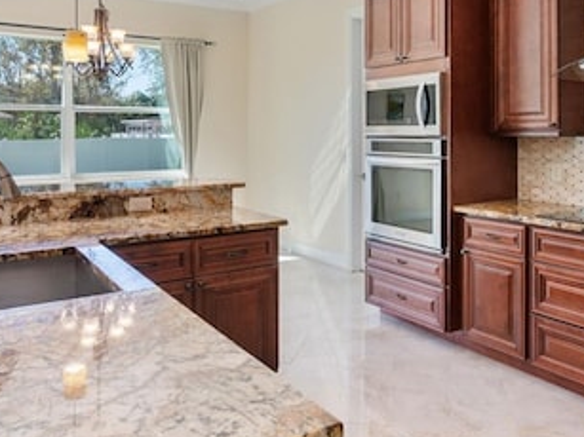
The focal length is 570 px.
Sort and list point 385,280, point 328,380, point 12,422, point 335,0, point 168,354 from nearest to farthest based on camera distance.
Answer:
point 12,422 < point 168,354 < point 328,380 < point 385,280 < point 335,0

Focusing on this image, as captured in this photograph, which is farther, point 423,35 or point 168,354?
point 423,35

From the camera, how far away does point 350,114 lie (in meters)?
5.42

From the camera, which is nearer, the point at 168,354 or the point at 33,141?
the point at 168,354

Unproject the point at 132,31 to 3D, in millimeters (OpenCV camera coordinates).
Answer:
(-1751, -2089, 6270)

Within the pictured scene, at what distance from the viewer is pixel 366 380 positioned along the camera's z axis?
10.6 ft

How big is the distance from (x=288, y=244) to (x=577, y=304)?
4020 mm

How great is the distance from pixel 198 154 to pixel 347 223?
2.17 metres

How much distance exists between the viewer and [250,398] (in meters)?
1.06

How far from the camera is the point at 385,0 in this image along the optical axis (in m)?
3.75

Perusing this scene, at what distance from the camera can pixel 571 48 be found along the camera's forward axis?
3184 mm

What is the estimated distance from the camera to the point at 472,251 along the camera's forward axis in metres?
3.42

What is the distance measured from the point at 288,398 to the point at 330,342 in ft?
9.26

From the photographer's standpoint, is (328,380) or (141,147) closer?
(328,380)

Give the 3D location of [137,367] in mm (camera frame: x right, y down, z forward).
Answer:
(-296, 285, 1189)

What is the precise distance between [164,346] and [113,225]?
5.88 ft

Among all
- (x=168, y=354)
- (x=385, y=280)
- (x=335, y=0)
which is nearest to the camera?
(x=168, y=354)

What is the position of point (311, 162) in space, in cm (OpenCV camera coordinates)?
(22, -61, 603)

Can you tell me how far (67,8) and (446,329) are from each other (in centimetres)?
493

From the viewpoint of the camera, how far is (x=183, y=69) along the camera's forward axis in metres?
6.48

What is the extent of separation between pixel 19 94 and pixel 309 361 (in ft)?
13.9

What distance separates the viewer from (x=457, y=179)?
3.45m

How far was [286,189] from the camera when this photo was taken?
6.50m
